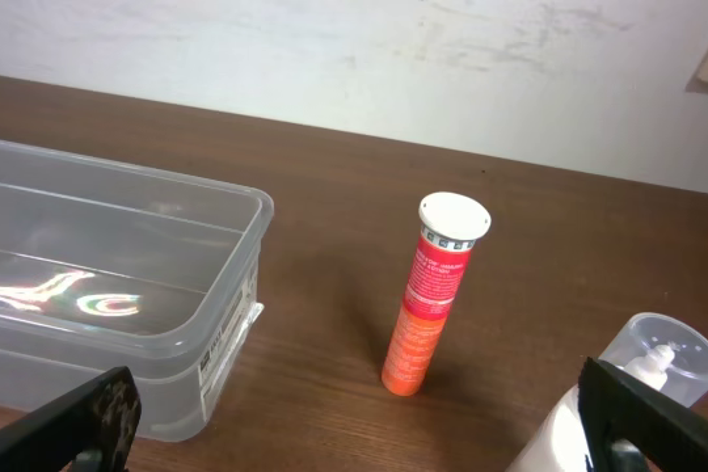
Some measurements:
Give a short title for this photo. Tabletop with tube and plastic bin
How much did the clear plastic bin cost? The photo can't show what the bin cost, so I can't tell.
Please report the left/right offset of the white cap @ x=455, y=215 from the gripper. Something like 5.5 cm right.
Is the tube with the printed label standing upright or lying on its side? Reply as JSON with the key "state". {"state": "upright"}
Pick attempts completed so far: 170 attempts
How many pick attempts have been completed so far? So far, 170 pick attempts have been completed.
